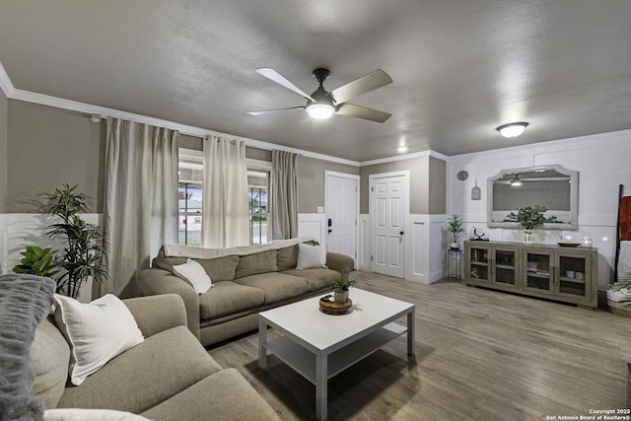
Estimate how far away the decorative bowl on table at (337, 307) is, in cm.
217.4
